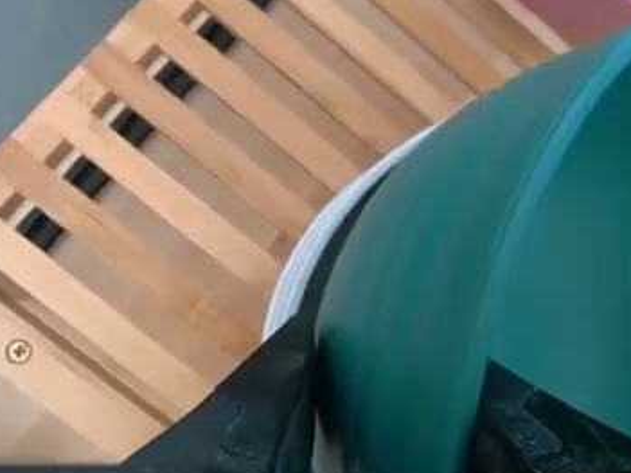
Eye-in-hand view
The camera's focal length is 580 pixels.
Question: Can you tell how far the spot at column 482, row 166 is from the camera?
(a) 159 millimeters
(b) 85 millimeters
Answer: b

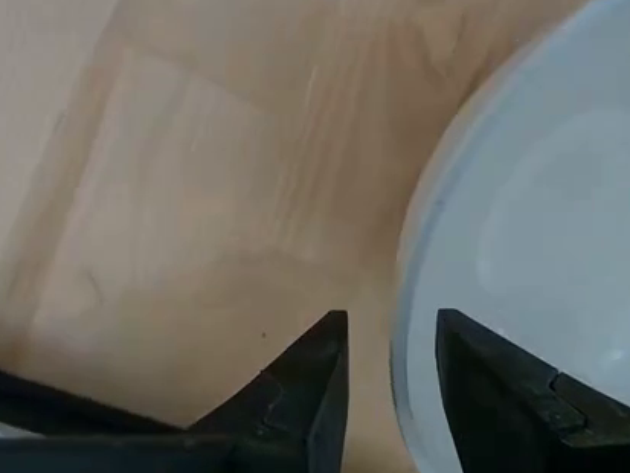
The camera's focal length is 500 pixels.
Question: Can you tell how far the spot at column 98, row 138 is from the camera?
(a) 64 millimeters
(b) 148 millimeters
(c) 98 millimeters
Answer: b

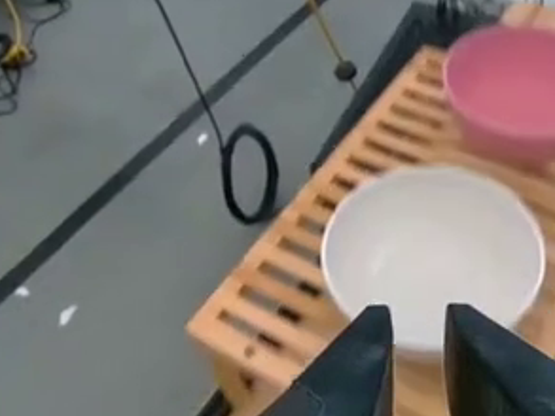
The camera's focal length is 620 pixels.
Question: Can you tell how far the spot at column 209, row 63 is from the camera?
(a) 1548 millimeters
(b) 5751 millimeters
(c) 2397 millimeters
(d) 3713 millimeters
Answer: c

